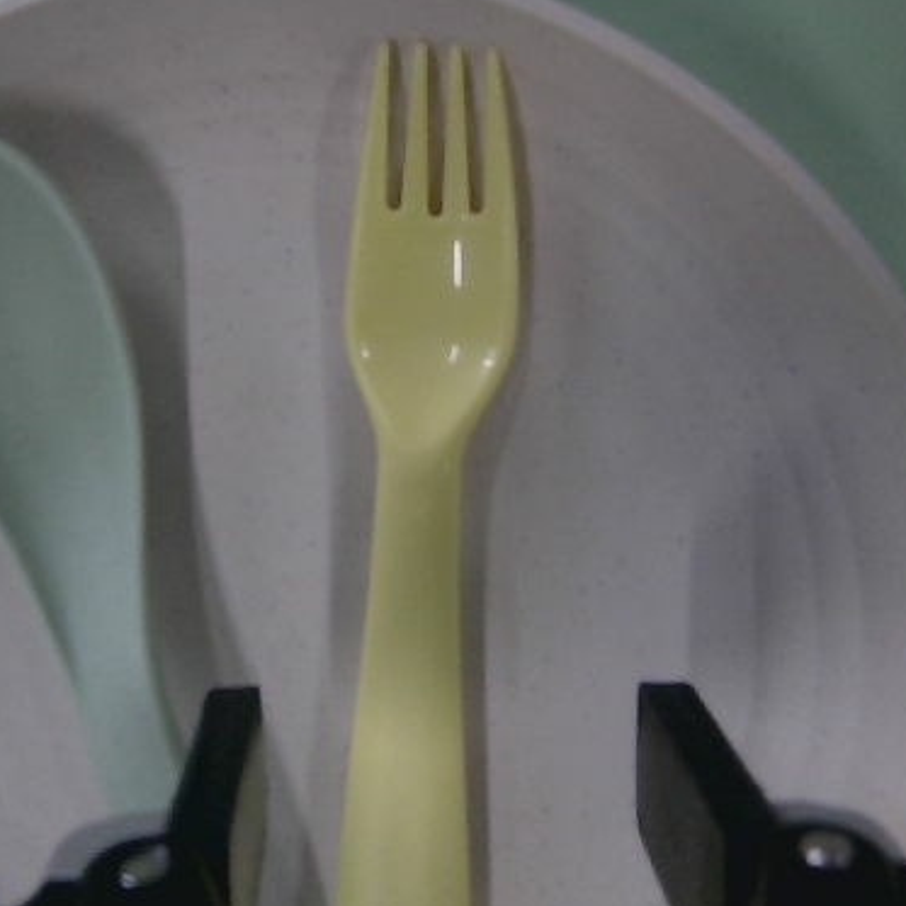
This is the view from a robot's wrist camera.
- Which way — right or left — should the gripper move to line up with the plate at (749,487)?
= right
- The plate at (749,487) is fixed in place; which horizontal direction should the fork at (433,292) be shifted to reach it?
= right
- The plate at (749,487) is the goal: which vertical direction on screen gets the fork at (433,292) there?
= down
